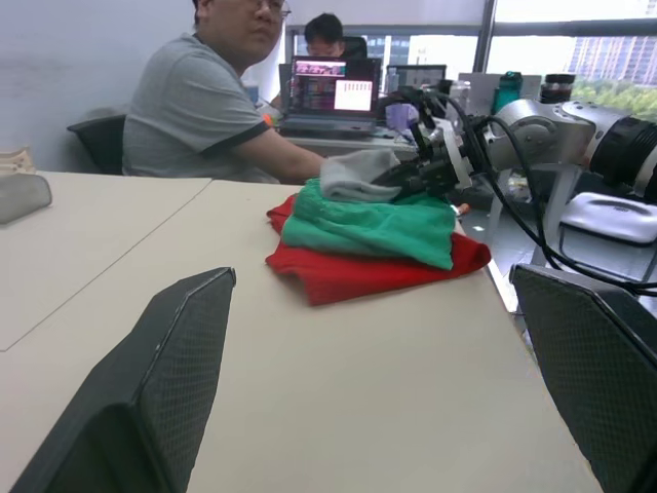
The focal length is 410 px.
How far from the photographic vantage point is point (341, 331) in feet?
1.09

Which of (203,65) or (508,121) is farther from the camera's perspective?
(203,65)

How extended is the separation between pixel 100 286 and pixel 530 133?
1.440ft

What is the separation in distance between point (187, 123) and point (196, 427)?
0.85m

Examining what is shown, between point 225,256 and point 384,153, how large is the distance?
225 mm

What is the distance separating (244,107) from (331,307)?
0.61 m

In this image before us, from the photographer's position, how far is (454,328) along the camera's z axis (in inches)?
13.43

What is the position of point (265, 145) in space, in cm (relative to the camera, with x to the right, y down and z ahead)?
(-12.8, -21.0, 83.7)

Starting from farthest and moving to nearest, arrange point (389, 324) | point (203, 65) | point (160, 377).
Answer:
point (203, 65) > point (389, 324) > point (160, 377)

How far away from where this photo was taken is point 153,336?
0.07 metres

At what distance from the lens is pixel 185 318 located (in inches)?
2.83

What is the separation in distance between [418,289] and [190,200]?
1.337 feet

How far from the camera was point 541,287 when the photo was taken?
0.09 metres

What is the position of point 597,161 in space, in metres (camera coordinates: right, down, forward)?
(0.256, -0.081, 0.381)

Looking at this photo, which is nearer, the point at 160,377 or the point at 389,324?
the point at 160,377

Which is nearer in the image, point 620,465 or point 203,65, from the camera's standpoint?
point 620,465

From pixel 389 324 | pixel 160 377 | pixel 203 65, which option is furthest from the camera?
pixel 203 65

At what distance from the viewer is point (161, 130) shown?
2.804 feet

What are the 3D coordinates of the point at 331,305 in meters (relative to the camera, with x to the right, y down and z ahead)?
(0.003, 0.052, 0.365)

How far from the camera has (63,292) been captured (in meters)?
0.37

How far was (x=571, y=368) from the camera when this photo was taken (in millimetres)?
78

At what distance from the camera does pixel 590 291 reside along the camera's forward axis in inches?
2.88

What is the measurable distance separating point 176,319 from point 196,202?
1.940 feet
